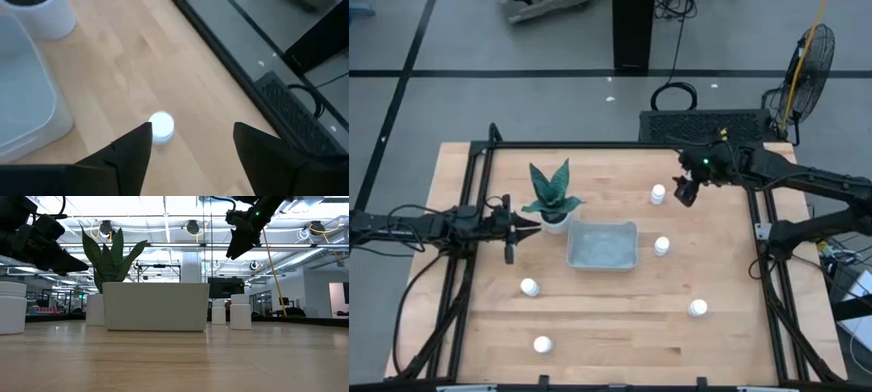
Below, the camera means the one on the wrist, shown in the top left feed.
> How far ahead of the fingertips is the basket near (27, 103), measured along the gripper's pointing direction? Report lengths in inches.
6.8
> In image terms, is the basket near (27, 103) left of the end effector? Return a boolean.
True
